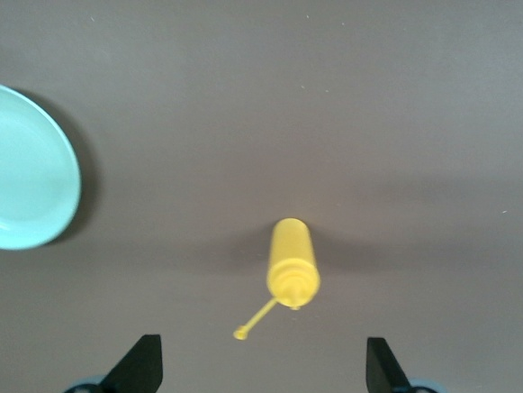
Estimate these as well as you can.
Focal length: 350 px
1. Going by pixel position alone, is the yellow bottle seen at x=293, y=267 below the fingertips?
No.
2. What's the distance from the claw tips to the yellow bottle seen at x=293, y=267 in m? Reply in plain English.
The straight-line distance between the gripper tips and the yellow bottle seen at x=293, y=267 is 0.159 m.
